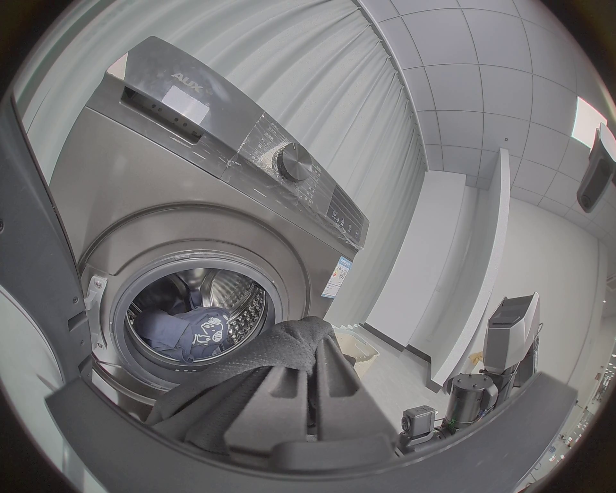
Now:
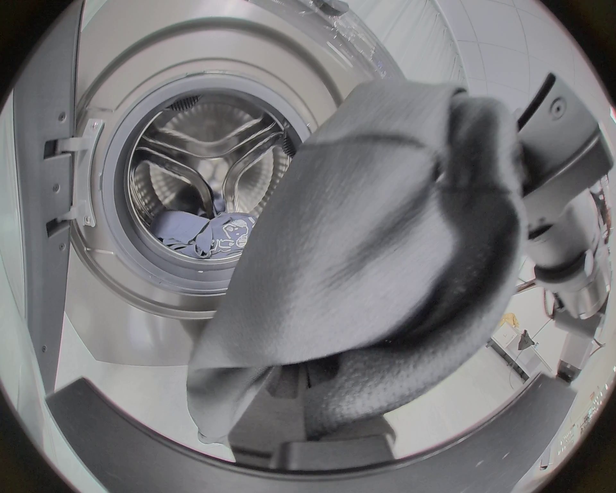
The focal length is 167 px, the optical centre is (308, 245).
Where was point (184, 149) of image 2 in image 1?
hidden
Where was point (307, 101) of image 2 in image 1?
[271, 261]
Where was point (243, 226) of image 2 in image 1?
[218, 323]
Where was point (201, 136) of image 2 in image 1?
hidden
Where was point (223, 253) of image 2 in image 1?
[201, 347]
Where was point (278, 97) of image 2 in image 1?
[248, 267]
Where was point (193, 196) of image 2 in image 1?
[171, 287]
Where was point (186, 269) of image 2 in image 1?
[176, 371]
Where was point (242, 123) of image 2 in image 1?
hidden
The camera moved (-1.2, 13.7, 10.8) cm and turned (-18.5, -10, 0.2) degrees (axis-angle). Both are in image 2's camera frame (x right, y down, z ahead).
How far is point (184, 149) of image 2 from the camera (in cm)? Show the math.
Same point in image 1: hidden, so can't triangulate
Estimated depth ≈ 33.5 cm
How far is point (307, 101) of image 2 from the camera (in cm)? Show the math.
Same point in image 1: (271, 261)
Lens distortion: too large to triangulate
Estimated depth ≈ 19.3 cm
